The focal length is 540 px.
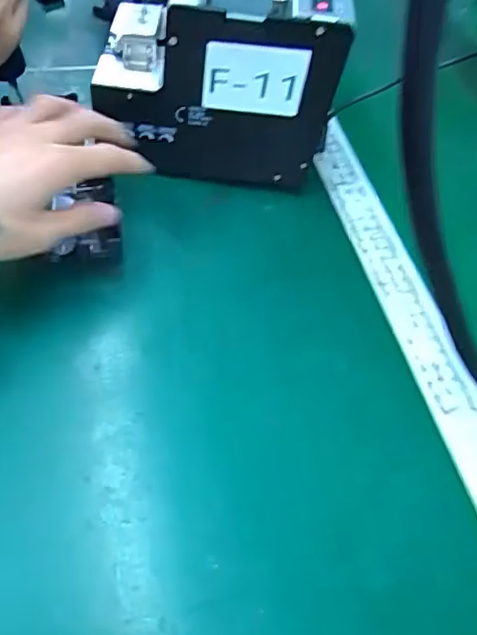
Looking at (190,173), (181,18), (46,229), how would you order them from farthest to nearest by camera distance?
(190,173)
(181,18)
(46,229)

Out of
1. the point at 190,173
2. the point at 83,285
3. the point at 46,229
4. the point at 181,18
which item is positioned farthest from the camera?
the point at 190,173

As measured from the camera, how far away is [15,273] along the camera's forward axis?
36.6 cm

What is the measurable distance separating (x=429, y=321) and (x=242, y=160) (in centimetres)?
19.3

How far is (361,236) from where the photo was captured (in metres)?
0.466

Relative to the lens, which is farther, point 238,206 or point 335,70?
point 238,206

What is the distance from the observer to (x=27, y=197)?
298 mm

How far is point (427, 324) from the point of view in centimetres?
42.4

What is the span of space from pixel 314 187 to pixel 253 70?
112 millimetres

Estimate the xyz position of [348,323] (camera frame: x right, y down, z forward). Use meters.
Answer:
(0.084, 0.005, 0.438)

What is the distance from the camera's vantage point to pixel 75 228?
1.117 feet

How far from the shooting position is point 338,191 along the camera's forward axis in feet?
1.624

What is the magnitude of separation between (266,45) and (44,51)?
0.353m

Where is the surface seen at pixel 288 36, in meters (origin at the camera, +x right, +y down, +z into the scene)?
(0.032, -0.184, 0.360)

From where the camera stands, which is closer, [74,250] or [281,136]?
[74,250]

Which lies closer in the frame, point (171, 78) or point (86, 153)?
point (86, 153)

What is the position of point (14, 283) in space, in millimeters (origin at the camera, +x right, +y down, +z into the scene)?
(-159, -24, 368)

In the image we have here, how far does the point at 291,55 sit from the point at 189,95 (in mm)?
77

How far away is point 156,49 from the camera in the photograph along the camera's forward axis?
0.400 meters

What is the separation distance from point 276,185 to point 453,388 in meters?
0.210

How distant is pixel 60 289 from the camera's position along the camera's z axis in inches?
15.21

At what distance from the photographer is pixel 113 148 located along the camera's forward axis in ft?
1.150

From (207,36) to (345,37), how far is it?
3.55 inches
